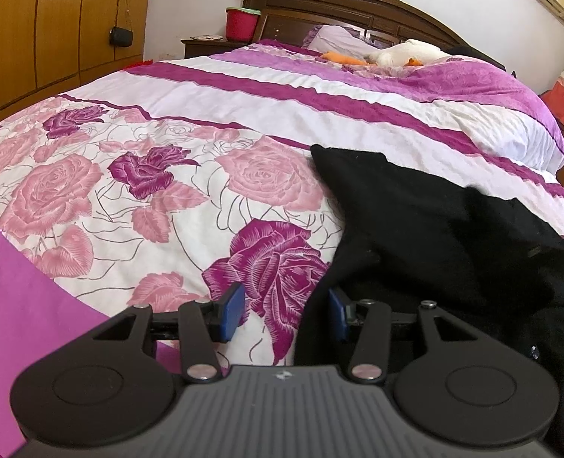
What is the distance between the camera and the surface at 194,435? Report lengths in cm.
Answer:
4.0 centimeters.
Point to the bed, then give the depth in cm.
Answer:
248,102, 45.2 centimeters
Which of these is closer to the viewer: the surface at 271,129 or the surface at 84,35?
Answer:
The surface at 271,129.
